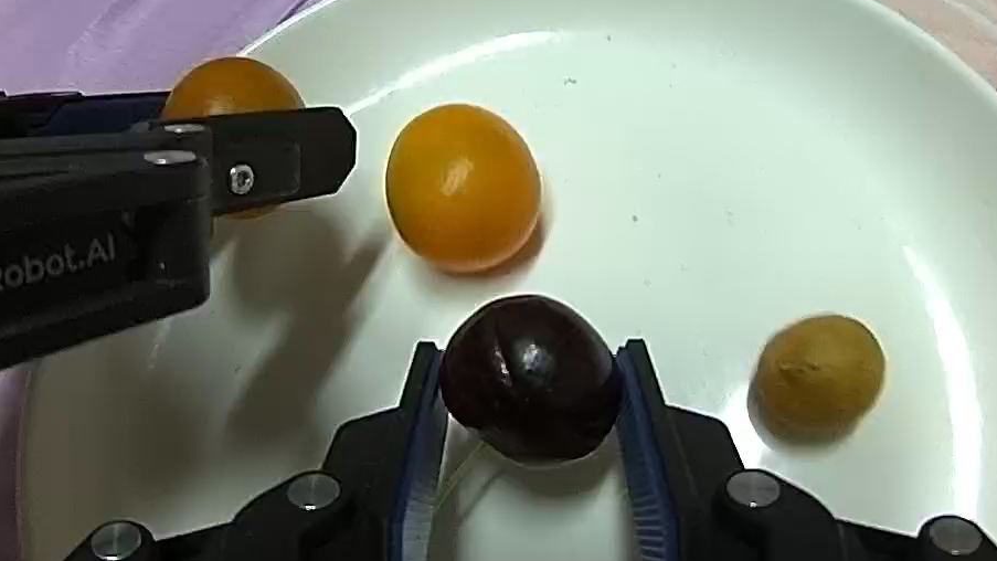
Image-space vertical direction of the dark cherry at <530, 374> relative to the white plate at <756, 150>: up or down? down
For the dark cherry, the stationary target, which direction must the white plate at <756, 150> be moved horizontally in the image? left
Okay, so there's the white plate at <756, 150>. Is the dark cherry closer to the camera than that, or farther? closer
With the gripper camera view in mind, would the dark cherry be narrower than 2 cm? nope
